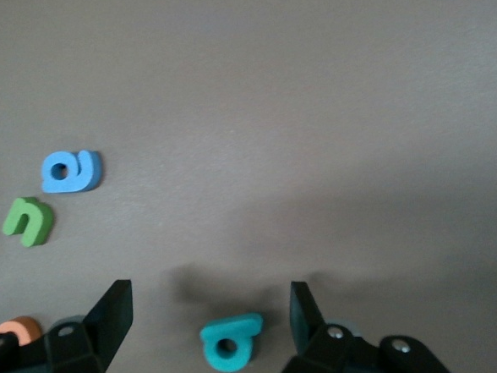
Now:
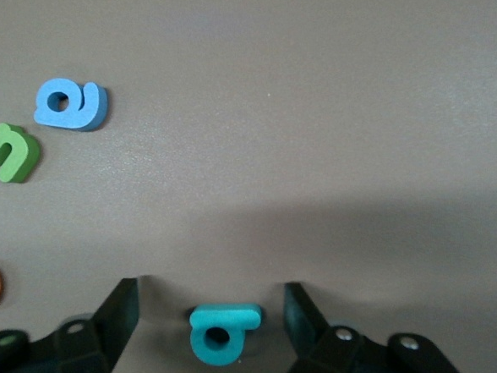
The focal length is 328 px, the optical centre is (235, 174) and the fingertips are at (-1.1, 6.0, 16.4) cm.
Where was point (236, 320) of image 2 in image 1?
[239, 330]
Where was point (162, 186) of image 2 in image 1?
[158, 225]
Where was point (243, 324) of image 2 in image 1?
[246, 332]
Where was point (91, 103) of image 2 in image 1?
[86, 167]
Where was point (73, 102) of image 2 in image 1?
[72, 169]
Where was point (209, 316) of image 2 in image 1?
[215, 330]
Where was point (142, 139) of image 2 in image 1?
[134, 188]
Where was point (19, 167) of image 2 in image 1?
[37, 231]
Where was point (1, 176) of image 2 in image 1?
[24, 242]
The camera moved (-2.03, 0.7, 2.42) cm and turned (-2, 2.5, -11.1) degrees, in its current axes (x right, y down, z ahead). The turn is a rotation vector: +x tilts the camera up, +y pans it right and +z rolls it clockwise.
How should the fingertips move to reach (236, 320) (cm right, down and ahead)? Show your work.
In image 1: (239, 330)
Lens distortion: small
Without the rotation = (239, 330) rotated by (2, -2.5, 11.1) degrees = (196, 313)
Shift in x = 196 − 236 = -40 px
Pixels from centre = 196 − 235 = -39 px
Depth = (focal length × move right − pixels from centre × move ahead) / shift = (328 × (-2.03) − (-39) × 2.42) / (-40) = (-665.84 − (-94.38)) / (-40) = -571.46 / (-40) = 14.3 cm
Right of the camera = (x − centre x) × depth / focal length = (236 − 235) × 14.3 / 328 = 0.0 cm
Down from the camera = (y − centre y) × depth / focal length = (320 − 174) × 14.3 / 328 = 6.4 cm
Offset = (right, down, depth) − fingertips = (0.0, 6.4, 14.3) − (-1.1, 6.0, 16.4) = (1.1, 0.4, -2.1) cm
Between the fingers? yes
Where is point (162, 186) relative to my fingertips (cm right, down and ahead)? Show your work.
In image 1: (158, 225)
Lens distortion: small
Without the rotation = (158, 225) rotated by (2, -2.5, 11.1) degrees = (136, 197)
Shift in x = 136 − 162 = -26 px
Pixels from centre = 136 − 235 = -99 px
Depth = (focal length × move right − pixels from centre × move ahead) / shift = (328 × (-2.03) − (-99) × 2.42) / (-26) = (-665.84 − (-239.58)) / (-26) = -426.26 / (-26) = 16.4 cm
Right of the camera = (x − centre x) × depth / focal length = (162 − 235) × 16.4 / 328 = -3.6 cm
Down from the camera = (y − centre y) × depth / focal length = (186 − 174) × 16.4 / 328 = 0.6 cm
Offset = (right, down, depth) − fingertips = (-3.6, 0.6, 16.4) − (-1.1, 6.0, 16.4) = (-2.5, -5.4, 0.0) cm
Between the fingers? no
